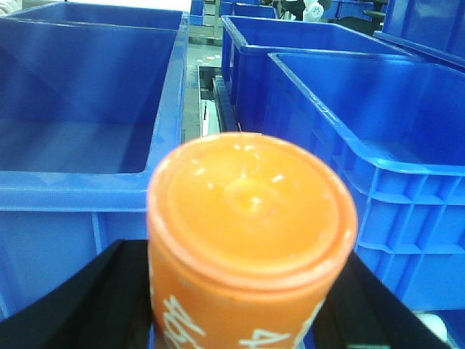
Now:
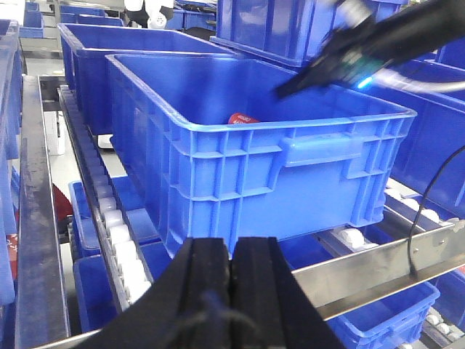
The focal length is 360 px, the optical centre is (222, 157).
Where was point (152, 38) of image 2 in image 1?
[309, 33]
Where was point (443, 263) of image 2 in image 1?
out of view
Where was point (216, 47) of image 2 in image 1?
[384, 45]
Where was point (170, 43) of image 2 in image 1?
[328, 38]
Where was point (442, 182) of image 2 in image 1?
out of view
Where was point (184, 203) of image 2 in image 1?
hidden
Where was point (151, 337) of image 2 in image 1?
on the gripper
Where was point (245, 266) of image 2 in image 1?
on the gripper
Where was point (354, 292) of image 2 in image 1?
out of view
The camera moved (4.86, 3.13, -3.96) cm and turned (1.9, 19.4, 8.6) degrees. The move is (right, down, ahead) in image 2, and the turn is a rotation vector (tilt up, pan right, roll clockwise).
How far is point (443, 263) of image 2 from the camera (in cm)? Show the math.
In image 1: out of view, so can't triangulate
Depth ≈ 53.6 cm
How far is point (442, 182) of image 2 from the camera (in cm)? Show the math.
In image 1: out of view, so can't triangulate
Depth ≈ 61.6 cm
